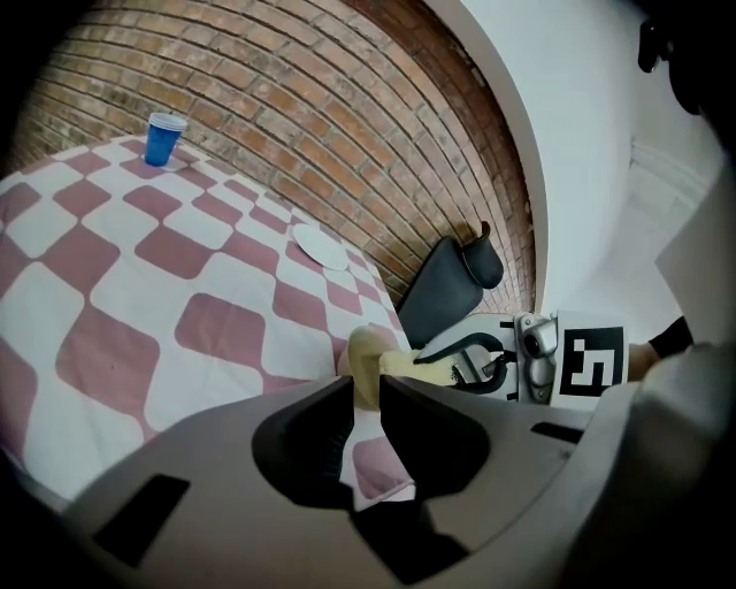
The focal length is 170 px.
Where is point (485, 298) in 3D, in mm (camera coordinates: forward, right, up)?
(1084, 825, -44)

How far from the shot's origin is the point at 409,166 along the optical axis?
451 mm

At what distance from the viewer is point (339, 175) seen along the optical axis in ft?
1.42

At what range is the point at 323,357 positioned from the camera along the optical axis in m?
0.21

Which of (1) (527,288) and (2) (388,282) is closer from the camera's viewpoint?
(2) (388,282)

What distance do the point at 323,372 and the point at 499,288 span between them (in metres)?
1.29

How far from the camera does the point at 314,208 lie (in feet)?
1.58

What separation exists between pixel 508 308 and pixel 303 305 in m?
1.76

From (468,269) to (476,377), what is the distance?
529 millimetres

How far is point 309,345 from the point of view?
8.21 inches

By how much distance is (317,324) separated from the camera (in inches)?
9.52

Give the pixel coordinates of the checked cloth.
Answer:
(138,276)

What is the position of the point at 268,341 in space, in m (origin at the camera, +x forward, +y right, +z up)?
(0.172, -0.107, -0.053)

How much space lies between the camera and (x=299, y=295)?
25.4 cm

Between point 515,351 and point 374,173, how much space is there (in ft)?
1.72

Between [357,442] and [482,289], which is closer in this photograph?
[357,442]

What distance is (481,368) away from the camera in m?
0.83

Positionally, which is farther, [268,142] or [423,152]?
[423,152]
